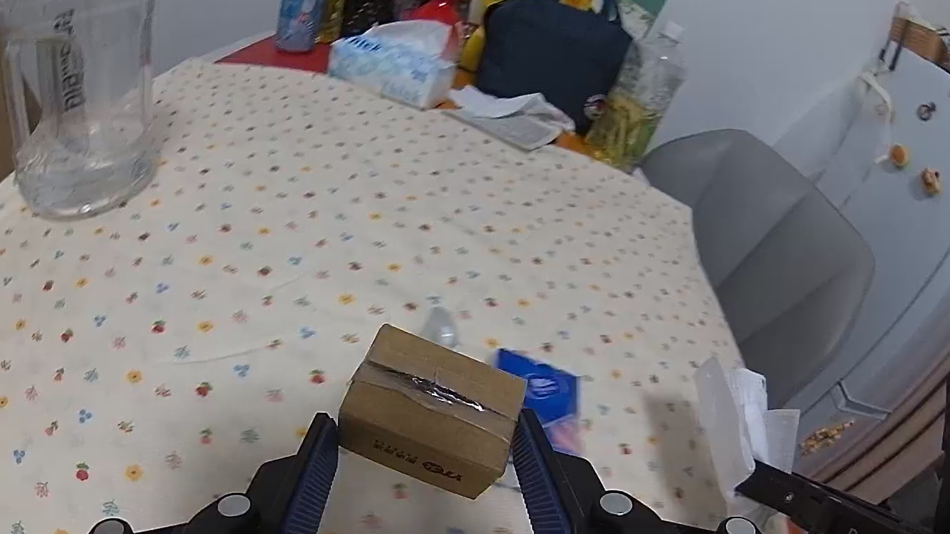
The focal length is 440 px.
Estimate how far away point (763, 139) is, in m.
0.820
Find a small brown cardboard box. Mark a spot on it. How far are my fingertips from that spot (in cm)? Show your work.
Where the fingertips would meet: pixel (421, 426), depth: about 13.1 cm
Small brown cardboard box: pixel (434, 440), depth: about 11.0 cm
Ahead = object depth - fingertip depth = 11.0 - 13.1 = -2.1 cm
Right of the fingertips: about 0.3 cm
Down from the fingertips: about -0.2 cm
Distance = sqrt(ahead^2 + right^2 + down^2) = sqrt((-2.1)^2 + 0.3^2 + (-0.2)^2) = 2.1 cm
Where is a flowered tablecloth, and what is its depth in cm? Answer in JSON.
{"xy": [208, 283], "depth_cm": 22.8}
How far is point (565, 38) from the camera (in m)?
0.507
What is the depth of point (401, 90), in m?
0.460
